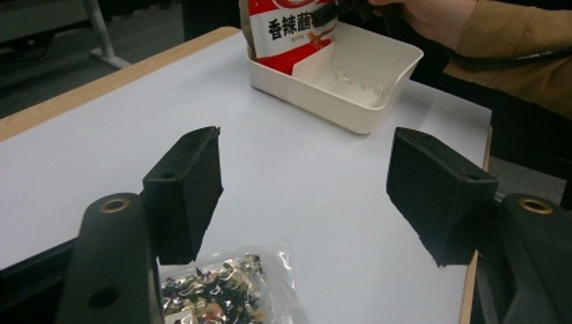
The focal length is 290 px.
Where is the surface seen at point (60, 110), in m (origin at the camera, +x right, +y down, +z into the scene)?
(-0.309, -0.071, 0.397)

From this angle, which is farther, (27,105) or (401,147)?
(27,105)

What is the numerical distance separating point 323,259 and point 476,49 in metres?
0.346

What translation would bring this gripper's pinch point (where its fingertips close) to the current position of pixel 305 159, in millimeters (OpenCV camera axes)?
(20, 2, 263)

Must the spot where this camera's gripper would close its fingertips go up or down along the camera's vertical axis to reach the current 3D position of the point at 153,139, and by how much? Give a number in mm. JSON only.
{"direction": "up", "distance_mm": 24}

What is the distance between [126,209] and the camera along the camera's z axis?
70 millimetres

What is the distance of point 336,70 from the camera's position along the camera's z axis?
51.2 cm

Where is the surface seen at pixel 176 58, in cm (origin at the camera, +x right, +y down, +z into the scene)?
(-20.1, -18.9, 53.3)

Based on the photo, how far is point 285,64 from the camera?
0.446 m

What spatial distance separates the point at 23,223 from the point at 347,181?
0.331m

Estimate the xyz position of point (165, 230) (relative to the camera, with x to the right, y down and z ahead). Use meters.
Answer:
(-0.031, 0.018, 0.075)

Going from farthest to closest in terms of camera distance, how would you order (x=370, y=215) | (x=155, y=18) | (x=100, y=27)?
1. (x=155, y=18)
2. (x=100, y=27)
3. (x=370, y=215)

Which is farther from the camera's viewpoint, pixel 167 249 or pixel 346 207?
pixel 346 207

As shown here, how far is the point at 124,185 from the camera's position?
1.031 feet

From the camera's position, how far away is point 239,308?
0.725 ft

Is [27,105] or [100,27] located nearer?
[27,105]

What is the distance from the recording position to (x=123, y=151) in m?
0.349

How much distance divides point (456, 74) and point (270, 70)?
0.899 ft

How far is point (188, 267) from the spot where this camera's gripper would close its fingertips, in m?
0.187

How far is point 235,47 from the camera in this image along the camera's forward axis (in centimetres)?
57.6

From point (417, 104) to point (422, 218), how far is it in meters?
0.456

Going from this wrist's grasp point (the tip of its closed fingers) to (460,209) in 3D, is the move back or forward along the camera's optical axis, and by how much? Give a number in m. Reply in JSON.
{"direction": "back", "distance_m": 0.033}

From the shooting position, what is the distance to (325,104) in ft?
1.329

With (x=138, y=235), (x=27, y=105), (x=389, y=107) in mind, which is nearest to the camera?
(x=138, y=235)

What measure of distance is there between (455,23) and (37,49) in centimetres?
224.1

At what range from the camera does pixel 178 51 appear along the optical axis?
553 mm

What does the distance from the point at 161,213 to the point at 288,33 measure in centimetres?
40.7
